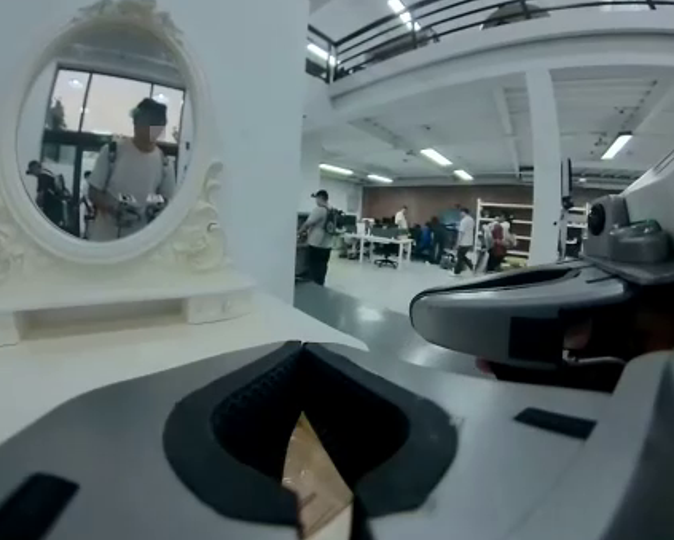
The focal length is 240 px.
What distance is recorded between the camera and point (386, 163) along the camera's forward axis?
477.6 cm

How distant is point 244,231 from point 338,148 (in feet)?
15.006

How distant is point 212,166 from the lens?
579 mm

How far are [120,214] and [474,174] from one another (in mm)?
6374

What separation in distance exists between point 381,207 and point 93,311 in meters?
5.285

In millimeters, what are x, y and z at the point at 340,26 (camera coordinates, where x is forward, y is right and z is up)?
(2618, 188, 3757)

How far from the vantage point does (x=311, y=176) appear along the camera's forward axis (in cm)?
456.3

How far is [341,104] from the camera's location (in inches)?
120.99

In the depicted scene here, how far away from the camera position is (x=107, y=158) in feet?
1.325

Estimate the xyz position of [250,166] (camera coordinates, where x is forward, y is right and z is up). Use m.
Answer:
(0.719, -0.286, 0.346)

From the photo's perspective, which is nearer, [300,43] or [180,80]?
[180,80]

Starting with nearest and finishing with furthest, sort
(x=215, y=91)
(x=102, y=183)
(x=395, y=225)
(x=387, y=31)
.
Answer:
(x=102, y=183)
(x=215, y=91)
(x=387, y=31)
(x=395, y=225)

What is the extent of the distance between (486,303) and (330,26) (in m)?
4.607

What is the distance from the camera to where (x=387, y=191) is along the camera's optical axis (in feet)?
17.038

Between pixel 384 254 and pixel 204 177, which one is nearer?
pixel 204 177

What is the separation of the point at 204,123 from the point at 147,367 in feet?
2.098

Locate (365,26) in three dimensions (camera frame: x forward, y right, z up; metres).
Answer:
(2.497, 0.567, 3.561)

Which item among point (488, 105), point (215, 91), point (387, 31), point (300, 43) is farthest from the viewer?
point (488, 105)

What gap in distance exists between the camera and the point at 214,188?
60.1 cm

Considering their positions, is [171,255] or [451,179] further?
[451,179]

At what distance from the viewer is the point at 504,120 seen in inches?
124.76

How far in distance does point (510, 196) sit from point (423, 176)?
7.179 feet

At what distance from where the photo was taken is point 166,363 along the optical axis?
1.252ft
